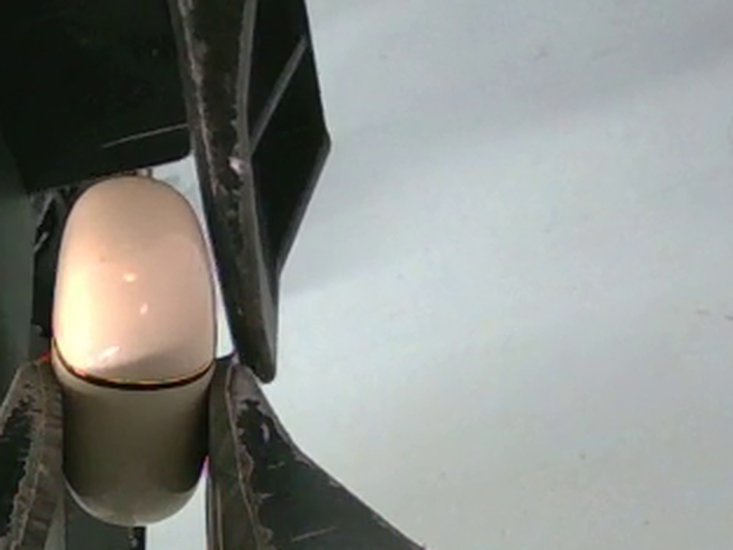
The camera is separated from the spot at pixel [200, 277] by 0.132 m.
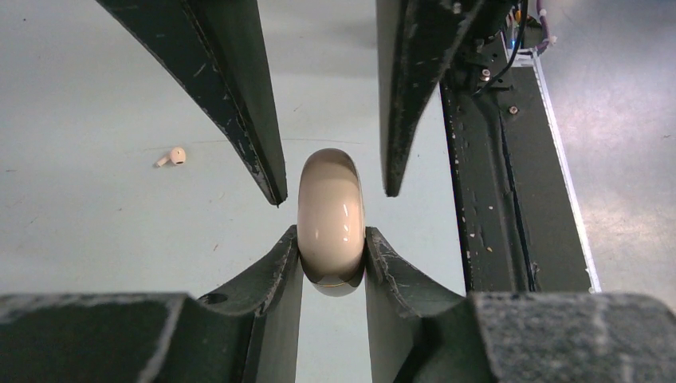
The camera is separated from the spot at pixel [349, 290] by 0.125 m.
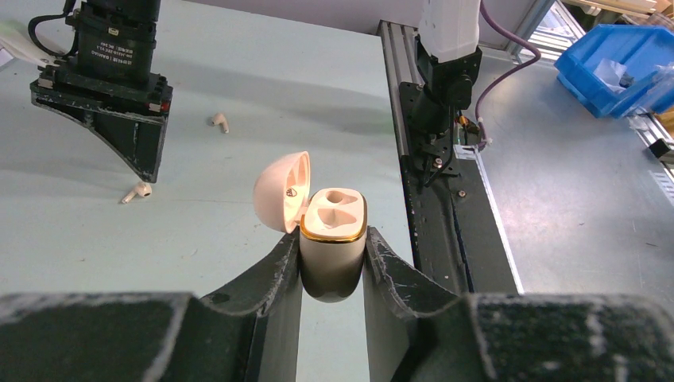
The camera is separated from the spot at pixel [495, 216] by 0.466 m.
